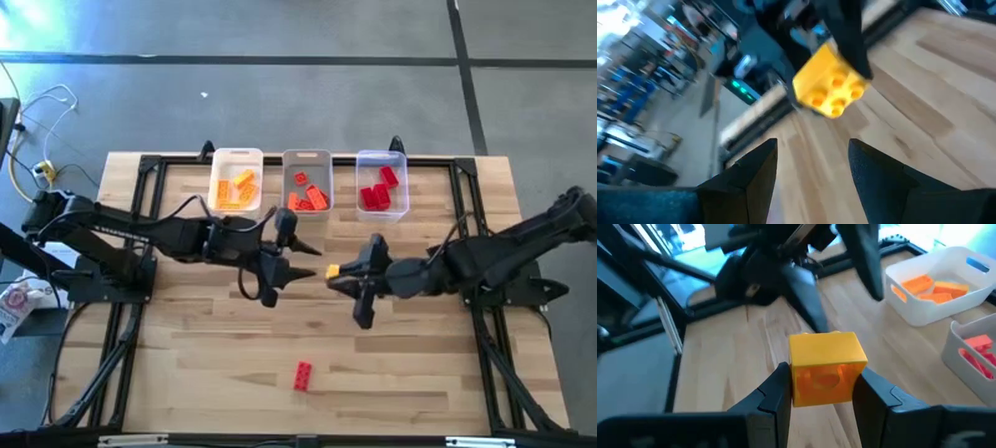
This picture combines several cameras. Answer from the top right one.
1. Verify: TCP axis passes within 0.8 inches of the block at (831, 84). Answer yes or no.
No
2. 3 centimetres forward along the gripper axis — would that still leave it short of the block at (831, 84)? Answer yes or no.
No
